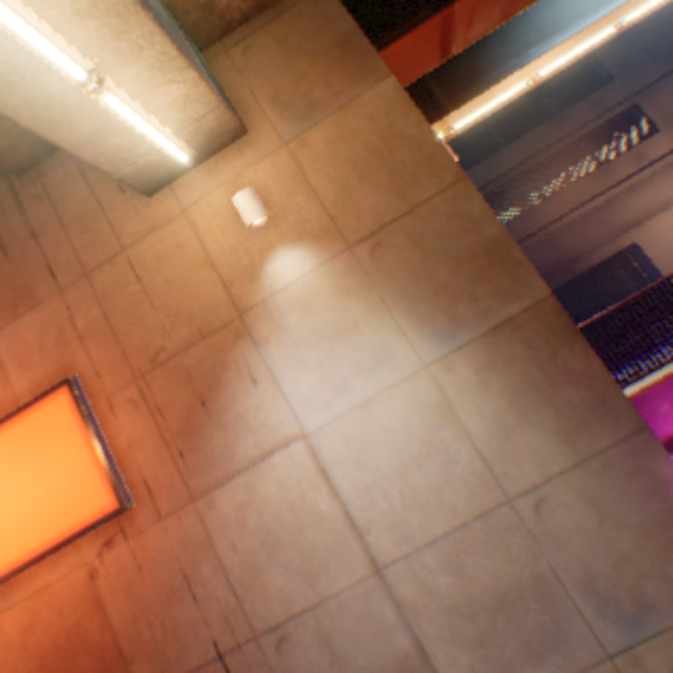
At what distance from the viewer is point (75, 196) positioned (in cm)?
829

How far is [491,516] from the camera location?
297 inches

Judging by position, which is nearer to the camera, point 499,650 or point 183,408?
point 499,650

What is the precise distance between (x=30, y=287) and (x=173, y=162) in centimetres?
259

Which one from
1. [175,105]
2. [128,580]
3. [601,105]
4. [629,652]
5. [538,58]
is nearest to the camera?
[175,105]

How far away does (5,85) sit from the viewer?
479cm

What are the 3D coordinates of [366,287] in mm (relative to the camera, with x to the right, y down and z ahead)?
(287, -596, 7754)

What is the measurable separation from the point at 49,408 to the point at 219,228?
9.77 ft

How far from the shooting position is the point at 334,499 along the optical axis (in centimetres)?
775

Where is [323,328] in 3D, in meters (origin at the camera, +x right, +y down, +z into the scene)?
(-0.19, -0.15, 7.81)

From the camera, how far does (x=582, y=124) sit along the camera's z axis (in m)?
31.7

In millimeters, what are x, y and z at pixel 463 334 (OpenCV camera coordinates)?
(1290, -93, 7603)

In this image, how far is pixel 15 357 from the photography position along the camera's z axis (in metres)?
8.33

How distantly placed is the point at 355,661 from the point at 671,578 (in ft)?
10.2

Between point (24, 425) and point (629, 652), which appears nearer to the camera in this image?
point (629, 652)

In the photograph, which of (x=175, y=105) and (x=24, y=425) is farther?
(x=24, y=425)

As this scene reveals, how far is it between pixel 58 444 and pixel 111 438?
2.06 feet

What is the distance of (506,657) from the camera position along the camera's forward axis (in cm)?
749

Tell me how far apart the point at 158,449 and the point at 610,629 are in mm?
4793

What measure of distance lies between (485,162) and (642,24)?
9.38 metres

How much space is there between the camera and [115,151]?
21.8 feet

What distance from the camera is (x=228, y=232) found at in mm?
7991

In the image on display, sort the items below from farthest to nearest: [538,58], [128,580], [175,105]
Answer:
[538,58], [128,580], [175,105]
